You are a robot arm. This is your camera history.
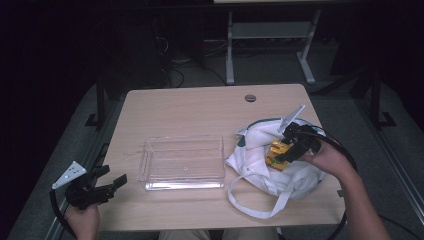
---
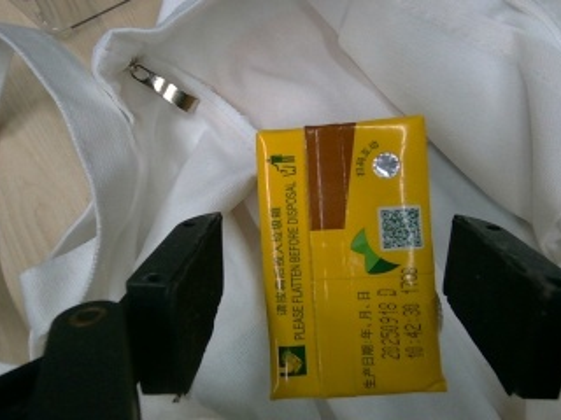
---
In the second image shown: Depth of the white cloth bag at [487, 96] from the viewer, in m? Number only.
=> 0.164
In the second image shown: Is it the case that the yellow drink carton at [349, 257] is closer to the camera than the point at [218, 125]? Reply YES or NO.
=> YES
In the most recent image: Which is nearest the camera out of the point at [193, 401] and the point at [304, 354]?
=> point at [304, 354]
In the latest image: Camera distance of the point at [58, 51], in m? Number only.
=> 0.160
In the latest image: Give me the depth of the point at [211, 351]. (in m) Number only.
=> 0.171
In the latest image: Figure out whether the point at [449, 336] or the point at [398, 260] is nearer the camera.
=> point at [398, 260]
